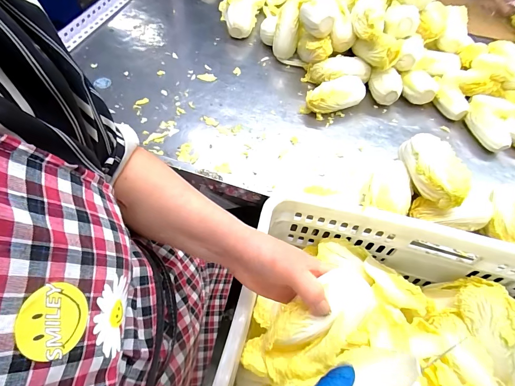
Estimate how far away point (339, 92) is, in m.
0.68
